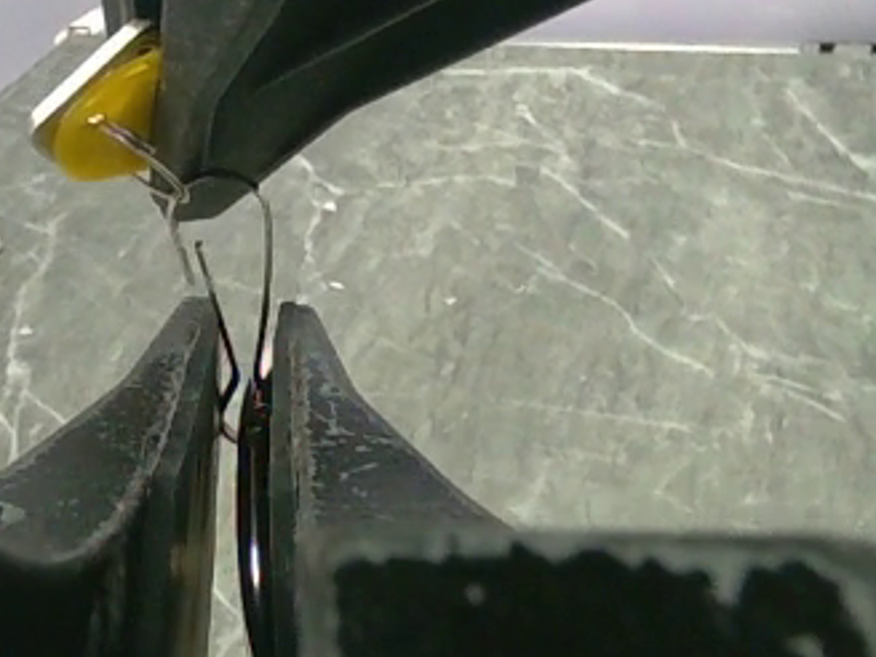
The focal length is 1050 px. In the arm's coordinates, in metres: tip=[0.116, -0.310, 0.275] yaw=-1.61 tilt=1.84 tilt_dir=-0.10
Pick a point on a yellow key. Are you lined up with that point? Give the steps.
Yellow key: pixel (108, 132)
Where the gripper would land if lowered straight down: (308, 336)
Error right in the image ≈ -0.015 m
Error up in the image ≈ -0.004 m
Image right, in the arm's axes = (cos(yaw), sin(yaw)) = (cos(-1.61), sin(-1.61)) = (-0.039, -0.999)
Image up, in the arm's axes = (-sin(yaw), cos(yaw)) = (0.999, -0.039)
Move = error right × image right + error up × image up = -0.015 × (-0.039, -0.999) + (-0.004) × (0.999, -0.039) = (-0.003, 0.015) m
Target = tip + move = (0.116, -0.310) + (-0.003, 0.015) = (0.113, -0.295) m
Distance to move = √((-0.003)² + 0.015²) = 0.015 m
Lined up (within 0.02 m)? 0.015 < 0.02, so yes
